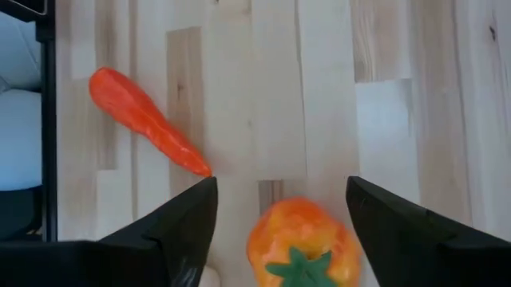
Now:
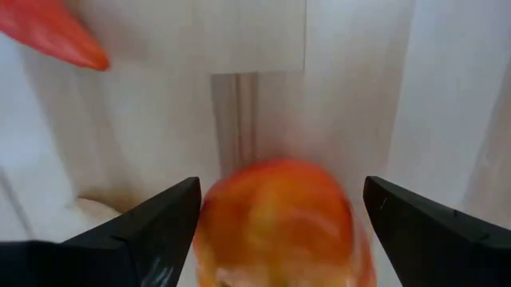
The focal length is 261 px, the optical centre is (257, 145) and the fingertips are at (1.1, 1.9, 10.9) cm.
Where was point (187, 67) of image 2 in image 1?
[247, 176]
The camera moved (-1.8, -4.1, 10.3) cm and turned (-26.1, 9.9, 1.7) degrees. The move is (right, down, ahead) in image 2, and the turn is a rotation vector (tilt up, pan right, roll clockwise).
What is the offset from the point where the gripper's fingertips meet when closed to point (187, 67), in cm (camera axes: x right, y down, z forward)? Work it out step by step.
In image 1: (247, 176)
Lens distortion: small, but the shift is too small to rely on once the turn is undone
Depth ≈ 11.9 cm
Right of the camera = (x − centre x) × depth ÷ focal length = (187 − 257) × 11.9 ÷ 261 = -3.2 cm
Down from the camera = (y − centre y) × depth ÷ focal length = (67 − 145) × 11.9 ÷ 261 = -3.6 cm
From the fingertips = (right, down, depth) − fingertips = (-3.2, -3.6, 11.9) − (1.1, 1.9, 10.9) = (-4.3, -5.5, 1.0) cm
Between the fingers? no
